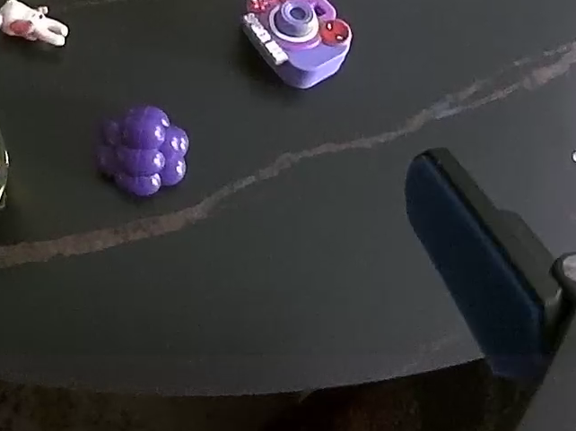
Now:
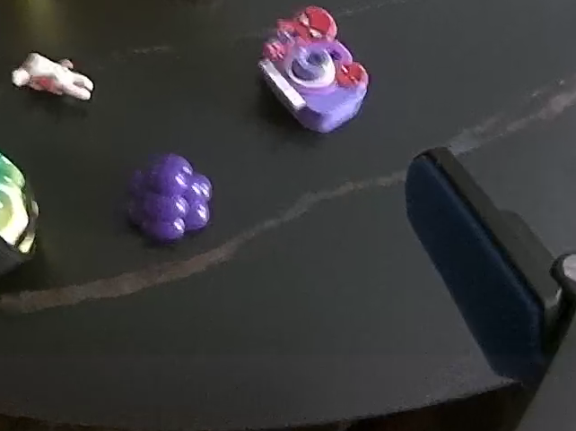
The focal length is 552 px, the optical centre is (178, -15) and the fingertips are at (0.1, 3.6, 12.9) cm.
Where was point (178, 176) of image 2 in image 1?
[155, 129]
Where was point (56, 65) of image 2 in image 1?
[32, 11]
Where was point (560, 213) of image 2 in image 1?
[543, 189]
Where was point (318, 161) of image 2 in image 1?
[298, 118]
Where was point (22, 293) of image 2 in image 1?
out of view
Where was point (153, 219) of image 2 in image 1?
[129, 173]
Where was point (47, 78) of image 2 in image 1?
[21, 23]
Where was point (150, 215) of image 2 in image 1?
[125, 169]
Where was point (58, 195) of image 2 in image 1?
[30, 144]
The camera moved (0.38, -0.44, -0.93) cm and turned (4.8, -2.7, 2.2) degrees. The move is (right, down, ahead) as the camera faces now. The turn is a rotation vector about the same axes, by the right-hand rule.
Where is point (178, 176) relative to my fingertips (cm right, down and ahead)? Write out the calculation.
Match in image 1: (155, 129)
Lens distortion: small
Without the rotation = (155, 129) rotated by (-4.8, 2.7, -2.2) degrees = (187, 180)
Disparity in x = 187 - 178 = 9 px, too small to triangulate
Depth ≈ 22.4 cm
Right of the camera ≈ 0.0 cm
Down from the camera ≈ 8.1 cm
From the fingertips = (right, down, depth) - fingertips = (0.0, 8.1, 22.4) - (0.1, 3.6, 12.9) = (-0.1, 4.5, 9.5) cm
Between the fingers? no
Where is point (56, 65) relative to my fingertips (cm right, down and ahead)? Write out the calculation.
Match in image 1: (32, 11)
Lens distortion: small
Without the rotation = (32, 11) rotated by (-4.8, 2.7, -2.2) degrees = (60, 62)
Disparity in x = 60 - 56 = 4 px, too small to triangulate
Depth ≈ 28.3 cm
Right of the camera ≈ -6.4 cm
Down from the camera ≈ 4.2 cm
From the fingertips = (right, down, depth) - fingertips = (-6.4, 4.2, 28.3) - (0.1, 3.6, 12.9) = (-6.5, 0.6, 15.4) cm
Between the fingers? no
